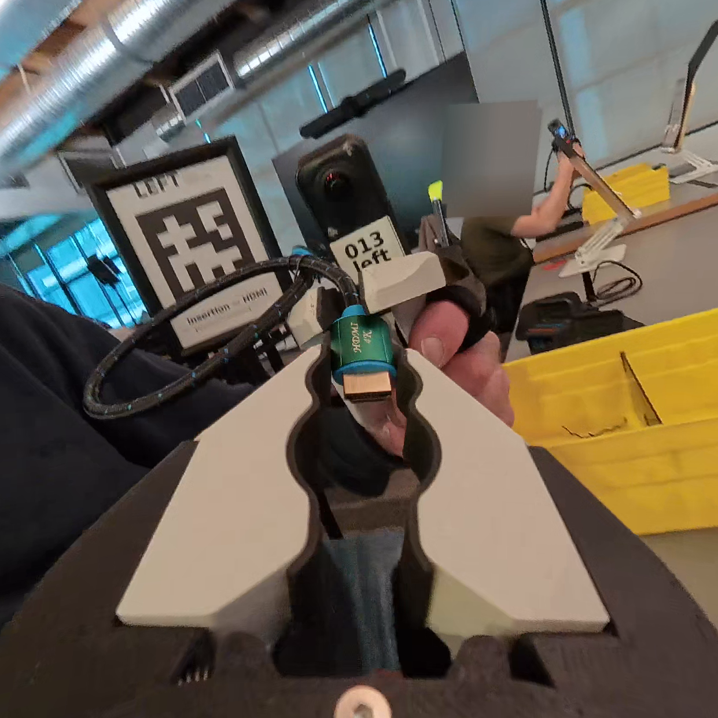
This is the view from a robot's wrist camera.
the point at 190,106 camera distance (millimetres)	4784
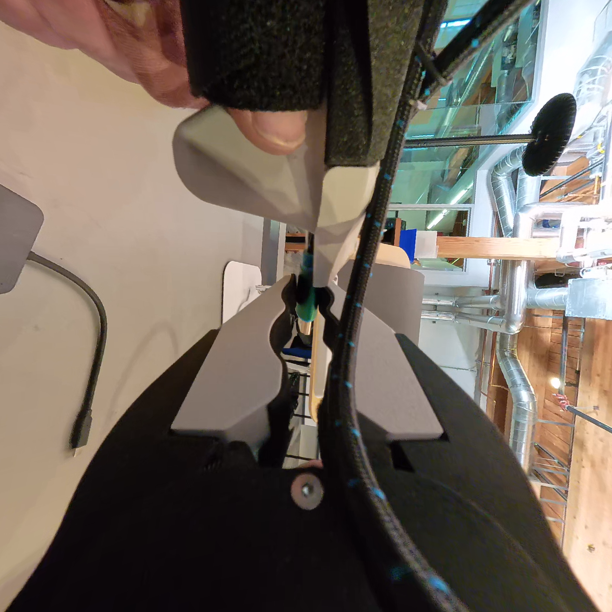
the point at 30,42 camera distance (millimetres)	175
